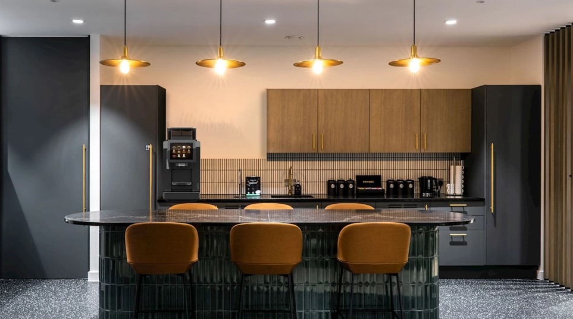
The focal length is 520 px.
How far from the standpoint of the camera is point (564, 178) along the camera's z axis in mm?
5427

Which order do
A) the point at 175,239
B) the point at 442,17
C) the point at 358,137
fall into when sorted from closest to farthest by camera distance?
the point at 175,239 → the point at 442,17 → the point at 358,137

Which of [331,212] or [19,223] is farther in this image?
[19,223]

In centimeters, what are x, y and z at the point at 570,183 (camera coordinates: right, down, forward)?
(295, 25, 536)

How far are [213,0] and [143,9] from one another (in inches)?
29.9

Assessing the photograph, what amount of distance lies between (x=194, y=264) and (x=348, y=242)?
1174 mm

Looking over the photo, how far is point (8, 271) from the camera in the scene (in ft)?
19.6

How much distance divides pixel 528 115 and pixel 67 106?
5237 mm

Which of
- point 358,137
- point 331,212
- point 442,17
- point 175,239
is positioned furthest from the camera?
point 358,137

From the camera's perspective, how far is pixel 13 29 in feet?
18.6

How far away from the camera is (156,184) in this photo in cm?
597

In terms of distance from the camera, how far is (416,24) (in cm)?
546

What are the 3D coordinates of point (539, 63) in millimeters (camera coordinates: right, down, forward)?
(2907, -1108, 5926)

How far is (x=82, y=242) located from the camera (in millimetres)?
5998

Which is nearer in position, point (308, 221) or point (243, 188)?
point (308, 221)

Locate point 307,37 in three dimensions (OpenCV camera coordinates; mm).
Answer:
(246, -1436, 6112)

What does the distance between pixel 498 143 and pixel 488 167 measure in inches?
11.7

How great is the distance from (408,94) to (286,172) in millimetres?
1801

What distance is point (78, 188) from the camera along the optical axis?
598cm

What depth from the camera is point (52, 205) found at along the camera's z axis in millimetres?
5985

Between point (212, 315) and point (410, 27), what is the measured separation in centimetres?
361

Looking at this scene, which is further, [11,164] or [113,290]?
[11,164]

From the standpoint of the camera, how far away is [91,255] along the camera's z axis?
5.94m
